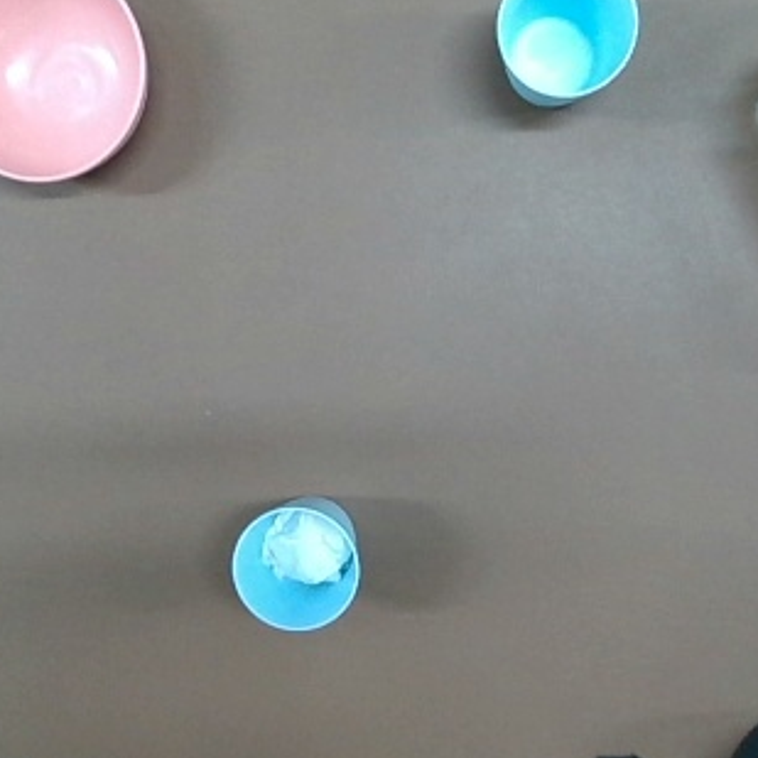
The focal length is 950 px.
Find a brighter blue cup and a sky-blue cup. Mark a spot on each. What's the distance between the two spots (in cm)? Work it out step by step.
Brighter blue cup: at (567, 18), depth: about 58.0 cm
Sky-blue cup: at (285, 604), depth: about 60.4 cm
Difference in the image plane: about 40.4 cm
Depth difference = 60.4 - 58.0 = 2.4 cm
Total distance = sqrt(difference in the image plane^2 + depth difference^2) = sqrt(40.4^2 + 2.4^2) = 40.5 cm
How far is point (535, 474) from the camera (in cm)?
63.2
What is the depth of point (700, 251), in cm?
60.4
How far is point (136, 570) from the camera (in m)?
0.662
